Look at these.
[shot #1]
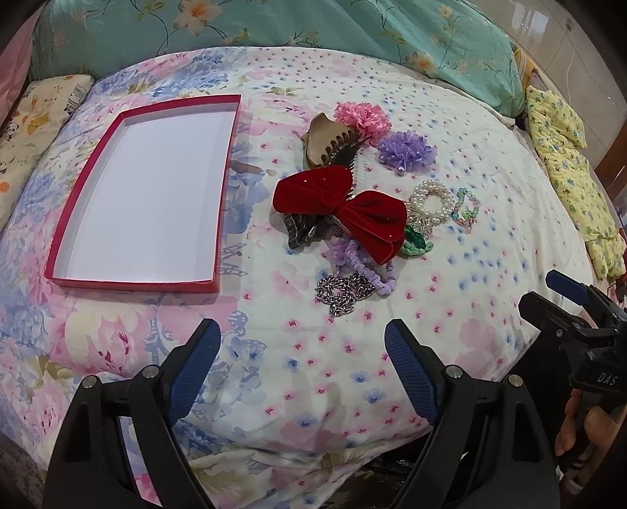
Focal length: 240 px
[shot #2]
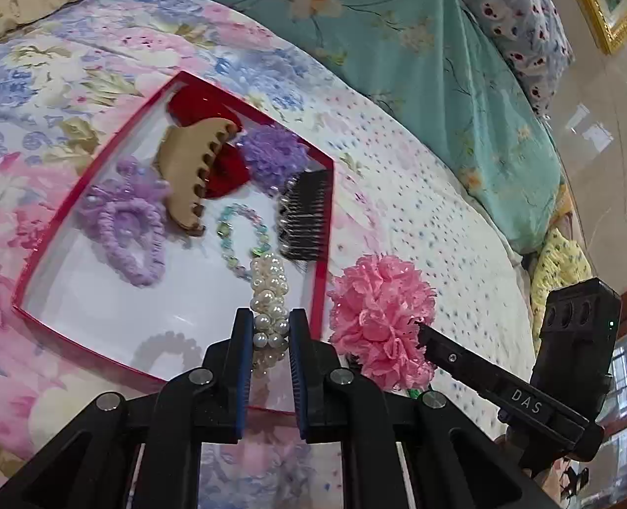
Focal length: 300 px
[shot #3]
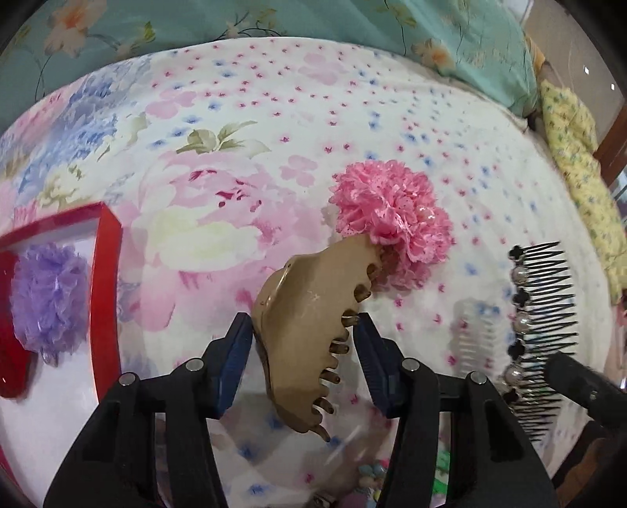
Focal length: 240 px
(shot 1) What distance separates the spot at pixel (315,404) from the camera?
~16.6 cm.
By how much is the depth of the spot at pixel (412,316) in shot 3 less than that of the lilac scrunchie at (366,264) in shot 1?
7.8 cm.
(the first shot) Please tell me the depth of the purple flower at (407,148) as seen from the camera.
~26.9 cm.
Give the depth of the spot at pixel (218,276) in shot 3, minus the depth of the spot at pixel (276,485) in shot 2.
-5.4 cm.
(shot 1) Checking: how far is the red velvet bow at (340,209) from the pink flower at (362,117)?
~17.9 cm.
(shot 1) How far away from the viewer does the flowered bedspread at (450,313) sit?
~19.9 cm.
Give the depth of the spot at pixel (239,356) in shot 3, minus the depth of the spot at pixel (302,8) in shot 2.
-28.6 cm.
